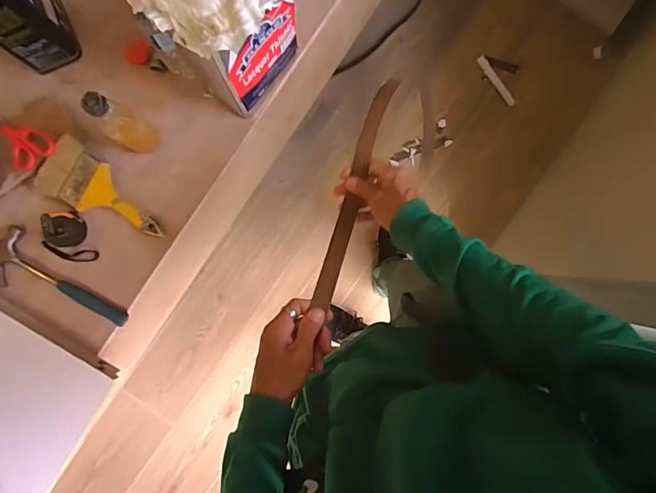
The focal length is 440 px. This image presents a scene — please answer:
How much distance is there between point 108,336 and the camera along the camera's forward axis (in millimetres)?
762

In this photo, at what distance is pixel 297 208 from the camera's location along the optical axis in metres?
1.40

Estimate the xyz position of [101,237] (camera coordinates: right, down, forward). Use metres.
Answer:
(-0.395, -0.016, 0.766)

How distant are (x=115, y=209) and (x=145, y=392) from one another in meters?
0.89

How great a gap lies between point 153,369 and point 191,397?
15.7 centimetres

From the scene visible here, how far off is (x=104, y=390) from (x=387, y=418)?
1.810ft

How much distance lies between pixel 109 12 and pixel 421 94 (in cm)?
94.2

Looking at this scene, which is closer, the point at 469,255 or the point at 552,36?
the point at 469,255

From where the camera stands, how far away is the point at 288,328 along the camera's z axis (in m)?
0.48

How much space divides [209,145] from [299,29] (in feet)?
0.85

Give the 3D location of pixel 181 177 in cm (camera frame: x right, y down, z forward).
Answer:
(-25.6, -12.1, 76.9)

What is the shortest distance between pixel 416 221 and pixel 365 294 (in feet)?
3.02

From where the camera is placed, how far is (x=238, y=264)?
139.3 centimetres

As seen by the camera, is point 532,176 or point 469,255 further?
point 532,176

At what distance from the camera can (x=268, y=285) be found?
1.43 m

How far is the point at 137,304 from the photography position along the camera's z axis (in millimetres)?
781

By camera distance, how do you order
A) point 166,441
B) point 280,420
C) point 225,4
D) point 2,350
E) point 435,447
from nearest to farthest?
point 435,447 < point 280,420 < point 225,4 < point 2,350 < point 166,441

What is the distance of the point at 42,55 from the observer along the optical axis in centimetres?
73.7

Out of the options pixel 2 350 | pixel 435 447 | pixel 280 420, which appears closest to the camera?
pixel 435 447

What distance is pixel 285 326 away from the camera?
0.48 meters

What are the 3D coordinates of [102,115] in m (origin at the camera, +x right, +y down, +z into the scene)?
(-0.309, -0.180, 0.604)

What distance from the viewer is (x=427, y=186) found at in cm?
140.7

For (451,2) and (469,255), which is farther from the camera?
(451,2)
